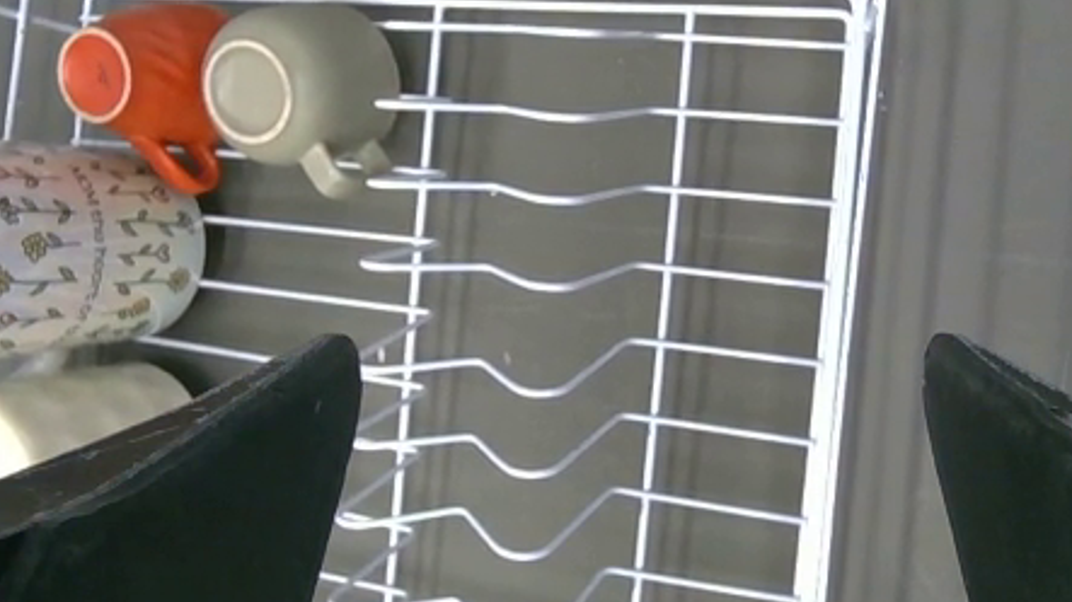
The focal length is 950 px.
Versus the red-orange cup, is the rack at (x=596, y=276) further right or further left in the image?
Answer: right
Quick check: is the cream mug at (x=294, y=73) more than 0.1 metres wide?
Answer: no
If we moved the cream mug instead of the camera, which way sideways would it need to go to be horizontally centred in the photo?
Answer: right
Starting at the cream mug in the picture, would you move down or up to reach the rack at (x=596, y=276)?
Answer: down
Considering only the vertical axis of the image, is the rack at (x=596, y=276) down or up from the red-orange cup?
Answer: down
